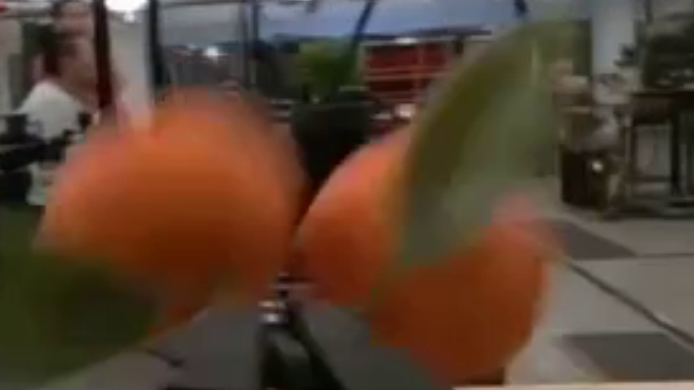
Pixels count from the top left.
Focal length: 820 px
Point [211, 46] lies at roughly four hundred twenty-nine centimetres from the camera.
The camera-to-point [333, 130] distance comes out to fifty-four centimetres.
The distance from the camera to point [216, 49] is four hundred thirty centimetres.
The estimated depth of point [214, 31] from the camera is four hundred twenty-nine centimetres.
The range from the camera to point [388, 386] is eight centimetres.
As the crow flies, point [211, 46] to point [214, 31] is eight centimetres.
